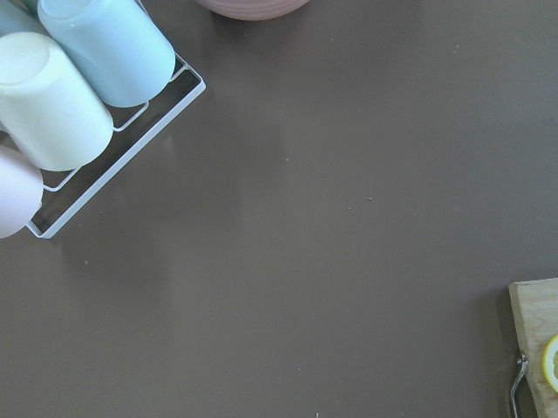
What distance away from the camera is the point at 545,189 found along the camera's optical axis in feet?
1.267

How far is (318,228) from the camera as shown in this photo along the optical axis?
15.43 inches

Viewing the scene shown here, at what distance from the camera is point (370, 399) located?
36.3 cm

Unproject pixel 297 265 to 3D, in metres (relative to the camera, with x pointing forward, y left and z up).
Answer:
(0.387, -0.017, -0.051)

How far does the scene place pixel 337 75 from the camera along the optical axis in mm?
417

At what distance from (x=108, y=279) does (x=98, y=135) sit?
5.89 inches

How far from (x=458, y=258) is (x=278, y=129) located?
0.213 metres

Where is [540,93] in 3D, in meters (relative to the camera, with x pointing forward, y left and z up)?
(0.402, -0.260, 0.117)

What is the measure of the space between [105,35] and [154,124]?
0.469 ft

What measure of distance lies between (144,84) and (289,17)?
0.195 meters

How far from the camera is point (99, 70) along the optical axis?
297 mm

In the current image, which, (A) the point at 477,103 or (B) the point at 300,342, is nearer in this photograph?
(B) the point at 300,342

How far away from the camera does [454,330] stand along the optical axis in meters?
0.369

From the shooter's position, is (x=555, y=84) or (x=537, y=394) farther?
(x=555, y=84)

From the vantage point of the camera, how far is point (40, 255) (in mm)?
403

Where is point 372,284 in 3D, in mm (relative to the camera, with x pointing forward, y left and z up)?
(380, -87, -68)

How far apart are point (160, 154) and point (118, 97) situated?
3.92 inches

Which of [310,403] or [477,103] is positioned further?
[477,103]

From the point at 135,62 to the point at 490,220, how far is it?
0.340 metres

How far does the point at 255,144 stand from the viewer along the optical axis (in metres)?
0.410

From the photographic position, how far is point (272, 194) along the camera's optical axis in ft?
1.313
